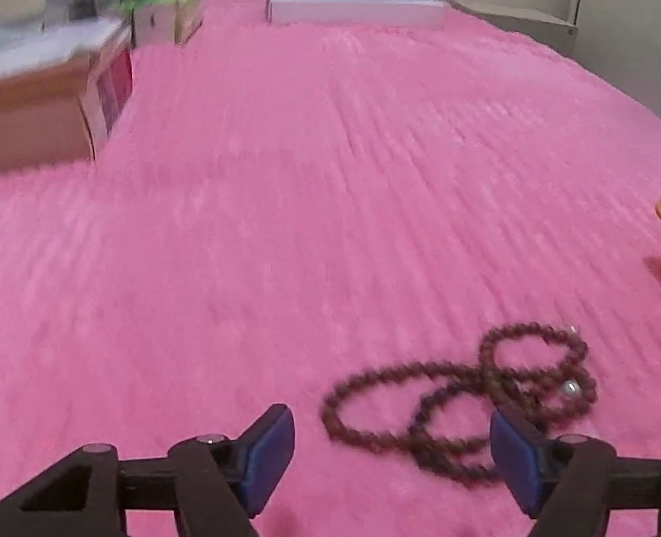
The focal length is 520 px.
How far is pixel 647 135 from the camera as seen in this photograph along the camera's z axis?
531 mm

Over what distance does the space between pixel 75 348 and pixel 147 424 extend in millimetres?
69

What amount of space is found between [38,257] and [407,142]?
1.040 ft

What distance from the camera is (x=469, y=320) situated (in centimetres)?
26.7

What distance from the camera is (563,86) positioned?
2.152 ft

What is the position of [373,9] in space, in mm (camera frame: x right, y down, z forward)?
(70, -495, 911)

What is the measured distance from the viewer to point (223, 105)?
532 mm

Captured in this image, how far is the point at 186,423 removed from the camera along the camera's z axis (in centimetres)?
21.4

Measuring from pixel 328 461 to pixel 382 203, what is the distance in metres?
0.209

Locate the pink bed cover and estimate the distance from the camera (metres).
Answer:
[281,209], 0.357 metres

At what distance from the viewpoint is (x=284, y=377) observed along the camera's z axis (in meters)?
0.237

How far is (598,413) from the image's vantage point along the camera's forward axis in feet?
0.700

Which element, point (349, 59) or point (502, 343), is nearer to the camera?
point (502, 343)

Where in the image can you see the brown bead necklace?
(462,398)

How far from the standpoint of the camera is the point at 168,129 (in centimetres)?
48.2

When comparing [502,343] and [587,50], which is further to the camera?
[587,50]

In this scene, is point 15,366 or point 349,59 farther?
point 349,59

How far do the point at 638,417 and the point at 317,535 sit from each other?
15.8 centimetres

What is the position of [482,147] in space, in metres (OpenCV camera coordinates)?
(0.137, -0.112, 0.455)
